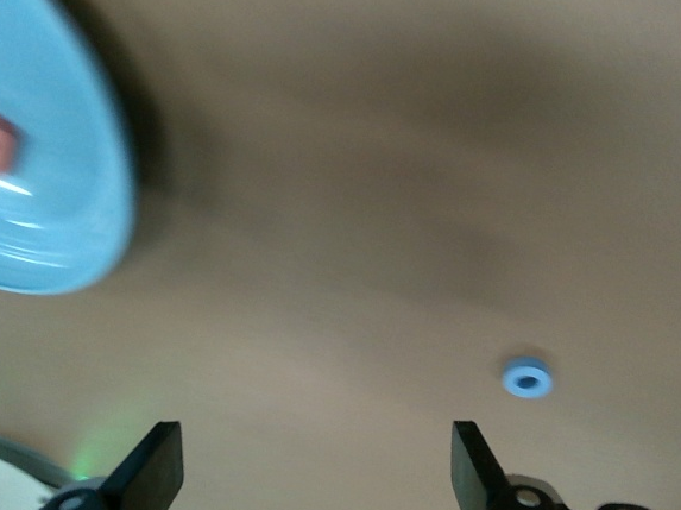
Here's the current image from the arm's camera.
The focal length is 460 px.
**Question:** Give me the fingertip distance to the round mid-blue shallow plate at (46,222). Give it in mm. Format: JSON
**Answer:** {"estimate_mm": 199}

